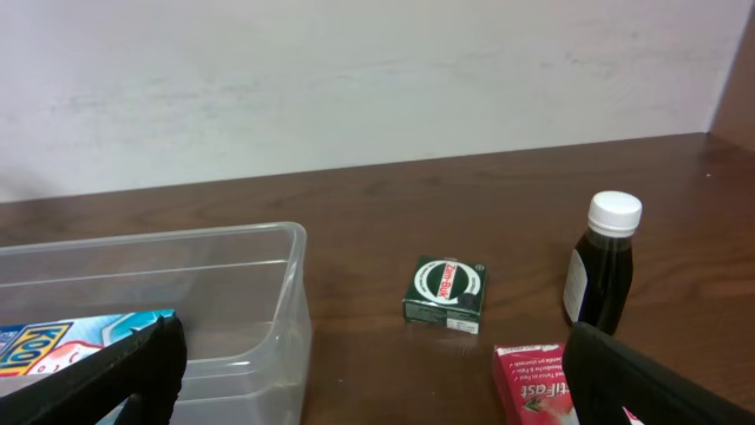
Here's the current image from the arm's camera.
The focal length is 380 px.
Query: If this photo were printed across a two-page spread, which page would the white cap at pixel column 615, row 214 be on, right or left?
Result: right
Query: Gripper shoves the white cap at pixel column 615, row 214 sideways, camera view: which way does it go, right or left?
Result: right
